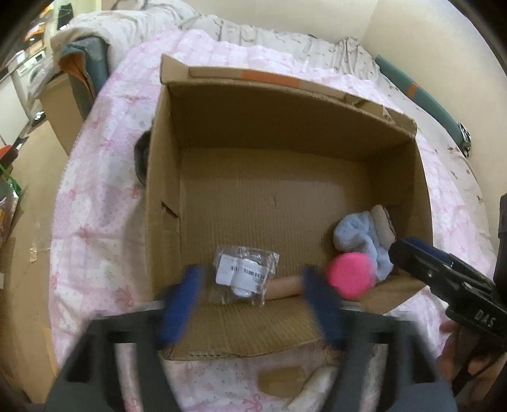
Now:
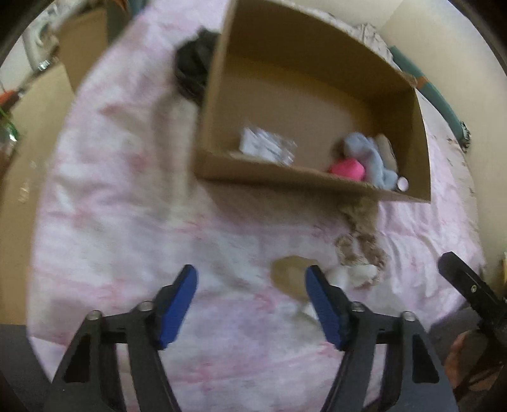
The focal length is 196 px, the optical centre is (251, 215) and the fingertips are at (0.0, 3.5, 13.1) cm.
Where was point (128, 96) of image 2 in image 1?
[97, 221]
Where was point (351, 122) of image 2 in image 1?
[343, 195]
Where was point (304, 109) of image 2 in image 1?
[286, 201]
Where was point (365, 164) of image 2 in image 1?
[360, 257]
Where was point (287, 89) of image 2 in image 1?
[263, 179]
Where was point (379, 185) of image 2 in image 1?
[374, 278]
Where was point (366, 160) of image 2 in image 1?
[360, 251]
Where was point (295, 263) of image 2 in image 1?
[279, 378]
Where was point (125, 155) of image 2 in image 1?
[110, 292]
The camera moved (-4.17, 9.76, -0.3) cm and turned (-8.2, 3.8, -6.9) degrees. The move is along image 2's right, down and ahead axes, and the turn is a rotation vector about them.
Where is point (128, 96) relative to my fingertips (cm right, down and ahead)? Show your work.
In image 1: (97, 221)
Lens distortion: too large to triangulate
Depth: about 16.5 cm
Right of the camera: about -14.5 cm
Down from the camera: about -14.1 cm
From the fingertips = (right, down, depth) - fingertips = (-14.5, -14.1, 16.5) - (0.0, 3.5, 13.1) = (-14.5, -17.6, 3.4) cm
Between the fingers? no
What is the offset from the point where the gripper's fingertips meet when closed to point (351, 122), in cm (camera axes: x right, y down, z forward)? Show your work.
In image 1: (343, 195)
Lens distortion: too large to triangulate
Depth: about 24.9 cm
Right of the camera: about 15.6 cm
Down from the camera: about -14.5 cm
From the fingertips = (right, down, depth) - fingertips = (15.6, -14.5, 24.9) - (0.0, 3.5, 13.1) = (15.6, -18.0, 11.8) cm
Between the fingers? no
